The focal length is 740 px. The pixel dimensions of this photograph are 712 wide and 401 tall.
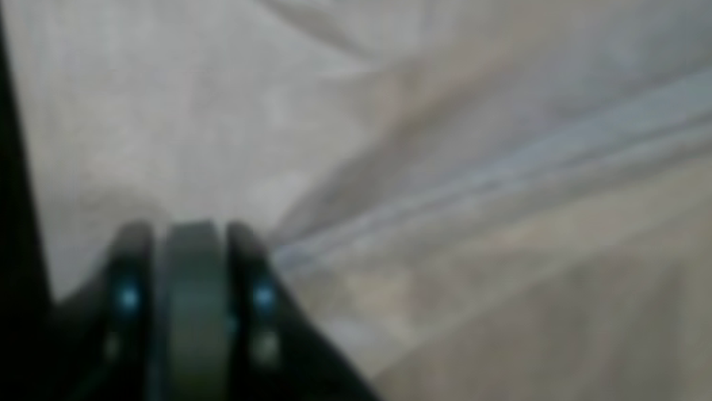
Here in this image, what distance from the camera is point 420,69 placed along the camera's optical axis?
5.51 inches

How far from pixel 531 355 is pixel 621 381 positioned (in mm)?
16

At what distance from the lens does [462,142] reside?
0.463 feet

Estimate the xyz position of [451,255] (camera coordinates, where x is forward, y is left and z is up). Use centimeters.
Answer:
(14.2, -1.6, -1.0)

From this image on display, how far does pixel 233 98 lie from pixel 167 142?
0.01 m

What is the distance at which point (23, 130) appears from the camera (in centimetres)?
13.0

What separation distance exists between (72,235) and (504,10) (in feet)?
0.28

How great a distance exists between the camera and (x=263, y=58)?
0.443 ft

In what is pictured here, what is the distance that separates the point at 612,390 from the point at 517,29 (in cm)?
6.7

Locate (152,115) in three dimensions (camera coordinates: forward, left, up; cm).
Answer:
(13.2, 3.7, 1.6)

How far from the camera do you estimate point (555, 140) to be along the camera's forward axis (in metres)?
0.14

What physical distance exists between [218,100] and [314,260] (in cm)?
3.4

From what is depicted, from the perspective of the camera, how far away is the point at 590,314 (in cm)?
14.4

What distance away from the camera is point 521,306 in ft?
0.47

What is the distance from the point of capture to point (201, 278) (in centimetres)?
9.6

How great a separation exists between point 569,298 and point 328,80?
5.9 centimetres

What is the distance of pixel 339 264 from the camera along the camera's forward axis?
13.8 centimetres

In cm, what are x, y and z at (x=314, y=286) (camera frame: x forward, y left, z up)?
(13.8, 0.8, -1.6)
